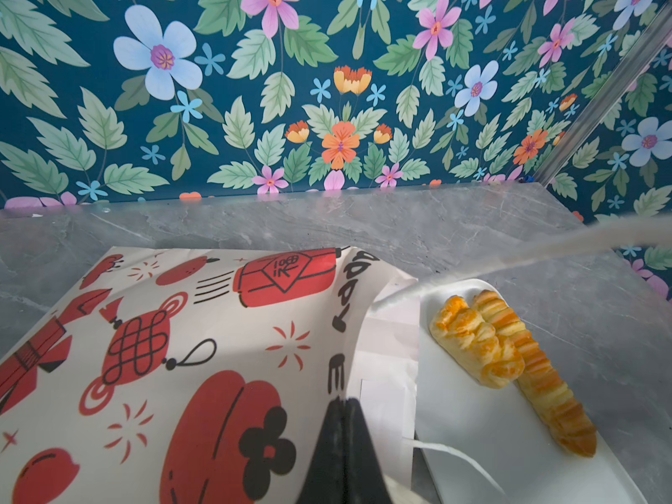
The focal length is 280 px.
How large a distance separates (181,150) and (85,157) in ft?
0.38

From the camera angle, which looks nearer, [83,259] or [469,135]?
[83,259]

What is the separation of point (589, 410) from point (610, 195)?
522mm

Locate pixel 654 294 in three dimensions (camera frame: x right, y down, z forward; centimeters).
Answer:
(61.6, 7.6, 51.7)

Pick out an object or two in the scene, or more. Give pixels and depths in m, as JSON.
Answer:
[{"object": "long ridged loaf", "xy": [544, 383], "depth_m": 0.325}, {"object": "flaky twist", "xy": [474, 345], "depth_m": 0.330}]

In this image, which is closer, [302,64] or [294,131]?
[302,64]

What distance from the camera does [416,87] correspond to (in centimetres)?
47.3

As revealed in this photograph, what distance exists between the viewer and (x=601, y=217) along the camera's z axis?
64.8 cm

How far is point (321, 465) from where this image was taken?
0.07m

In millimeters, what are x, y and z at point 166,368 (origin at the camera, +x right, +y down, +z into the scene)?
(-98, 64, 167)

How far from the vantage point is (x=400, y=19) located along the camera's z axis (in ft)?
1.30

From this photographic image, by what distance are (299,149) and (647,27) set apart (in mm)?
707

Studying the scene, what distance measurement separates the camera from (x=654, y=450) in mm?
328

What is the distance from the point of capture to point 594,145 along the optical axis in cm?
64.5

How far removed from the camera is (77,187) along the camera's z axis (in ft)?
1.36

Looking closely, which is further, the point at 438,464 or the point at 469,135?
the point at 469,135

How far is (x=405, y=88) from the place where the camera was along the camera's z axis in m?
0.47

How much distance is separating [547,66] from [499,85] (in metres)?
0.10
